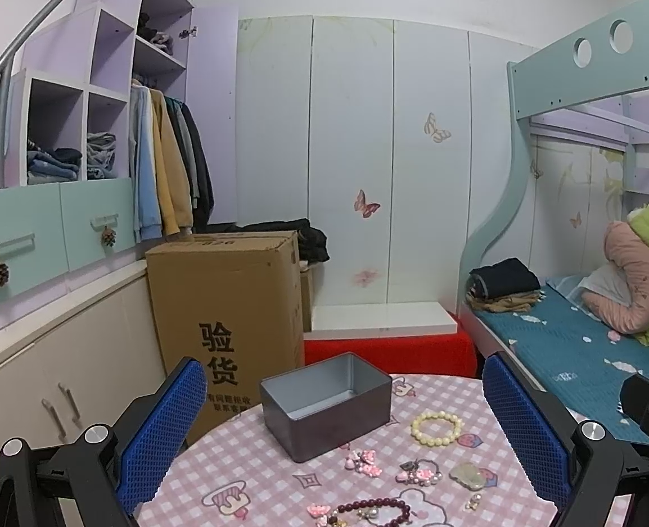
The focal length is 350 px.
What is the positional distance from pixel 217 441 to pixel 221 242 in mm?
774

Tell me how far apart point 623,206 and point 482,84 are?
1220mm

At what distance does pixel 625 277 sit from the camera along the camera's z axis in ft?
3.774

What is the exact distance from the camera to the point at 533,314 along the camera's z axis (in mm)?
1407

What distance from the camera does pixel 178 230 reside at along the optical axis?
1.156 metres

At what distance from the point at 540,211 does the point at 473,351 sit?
882 millimetres

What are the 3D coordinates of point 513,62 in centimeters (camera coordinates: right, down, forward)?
(101.2, -110.1, 144.8)

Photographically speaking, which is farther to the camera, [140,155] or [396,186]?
[396,186]

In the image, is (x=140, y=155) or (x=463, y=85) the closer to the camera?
(x=140, y=155)

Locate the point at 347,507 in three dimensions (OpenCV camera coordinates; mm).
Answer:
(20, 243, 284)

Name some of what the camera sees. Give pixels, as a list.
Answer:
- cream bracelet (436, 428)
- open tin box (326, 405)

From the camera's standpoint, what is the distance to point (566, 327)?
1231 mm

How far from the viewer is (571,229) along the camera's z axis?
163.9cm

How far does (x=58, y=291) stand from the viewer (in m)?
0.724

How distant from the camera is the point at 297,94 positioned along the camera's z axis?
1.540m

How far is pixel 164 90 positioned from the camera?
1.441m

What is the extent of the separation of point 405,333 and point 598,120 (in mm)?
1693
